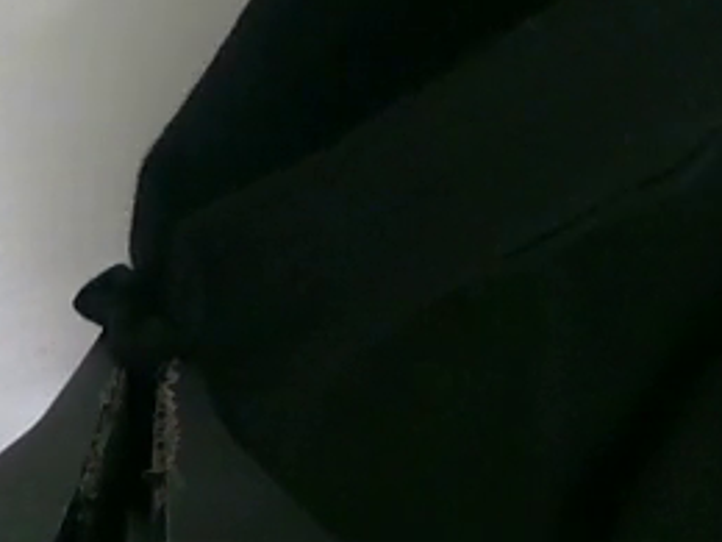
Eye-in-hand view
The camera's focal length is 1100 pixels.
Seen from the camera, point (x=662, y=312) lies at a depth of 29.0 cm.
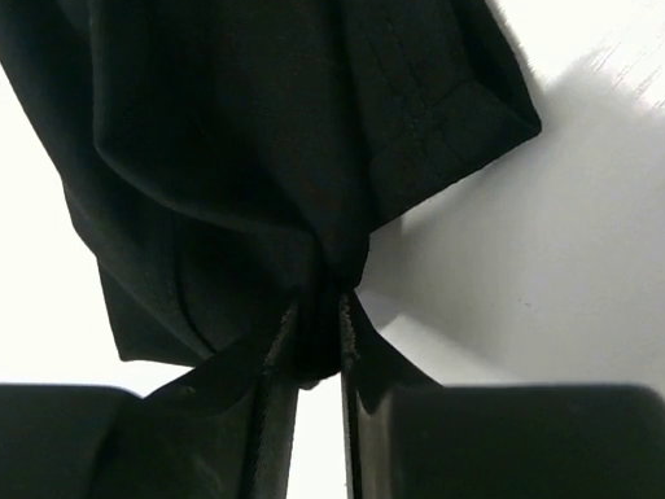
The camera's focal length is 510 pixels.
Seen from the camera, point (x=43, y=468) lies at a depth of 3.1 cm.
